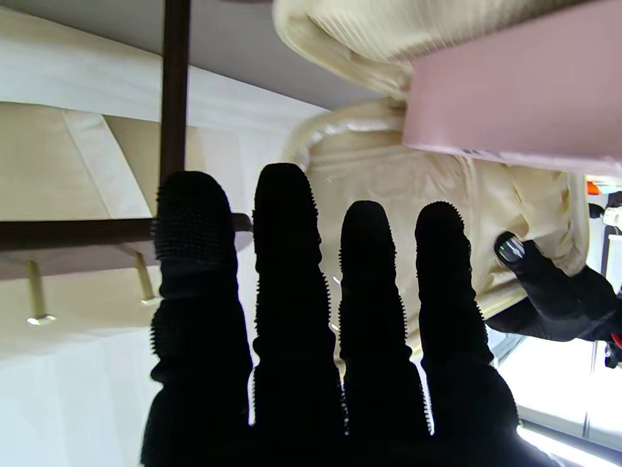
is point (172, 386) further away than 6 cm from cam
yes
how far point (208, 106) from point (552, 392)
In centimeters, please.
311.8
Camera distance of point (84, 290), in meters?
0.356
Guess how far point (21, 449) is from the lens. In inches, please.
13.0
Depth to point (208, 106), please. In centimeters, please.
42.8
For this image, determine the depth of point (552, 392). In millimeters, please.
2462
